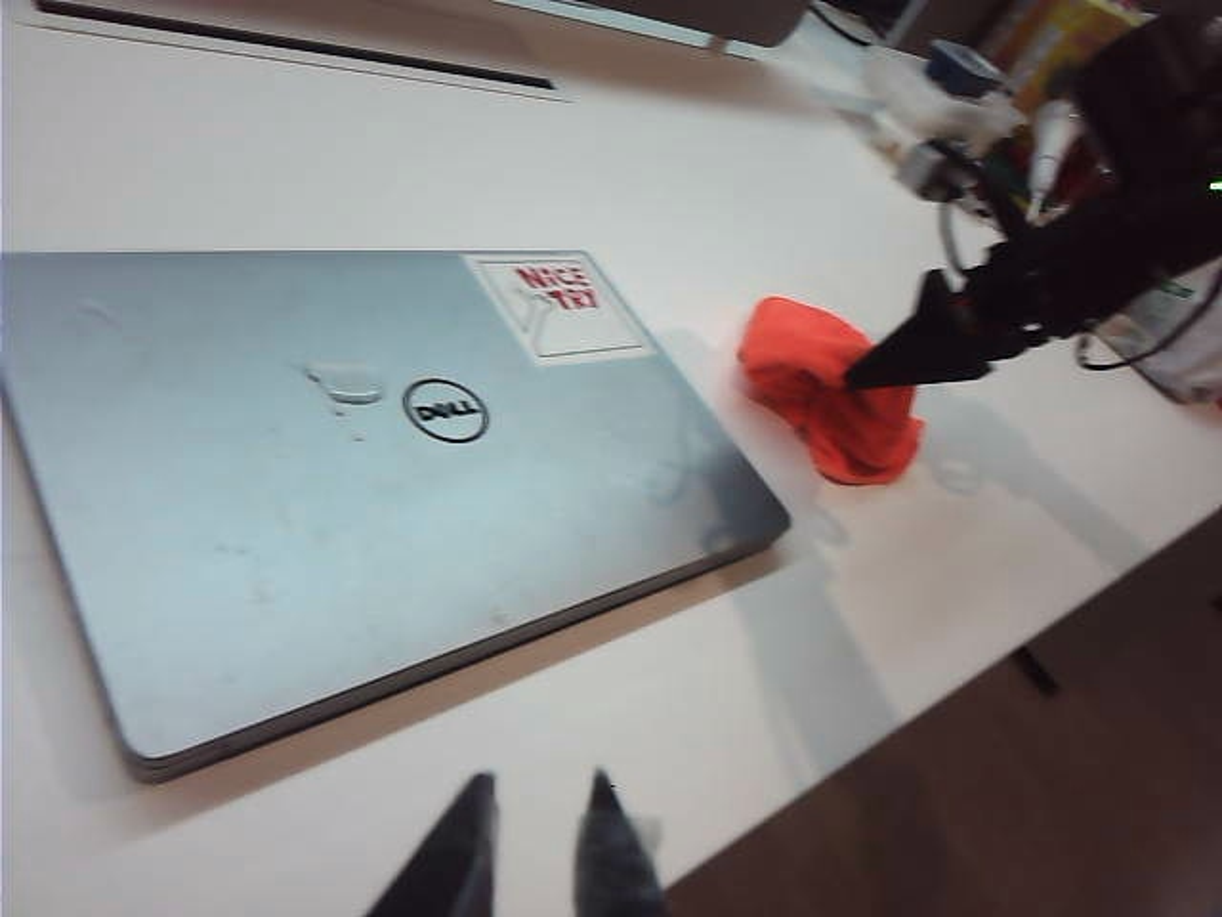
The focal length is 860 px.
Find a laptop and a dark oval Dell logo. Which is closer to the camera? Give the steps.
Laptop: at (333, 476), depth ≈ 35.3 cm
Dark oval Dell logo: at (443, 409), depth ≈ 40.7 cm
Depths: 35.3 < 40.7
Closer to the camera: laptop
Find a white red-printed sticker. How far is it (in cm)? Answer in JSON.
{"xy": [562, 310], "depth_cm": 50.5}
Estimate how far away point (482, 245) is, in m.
0.55
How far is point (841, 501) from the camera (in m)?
0.54
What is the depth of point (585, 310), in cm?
51.6
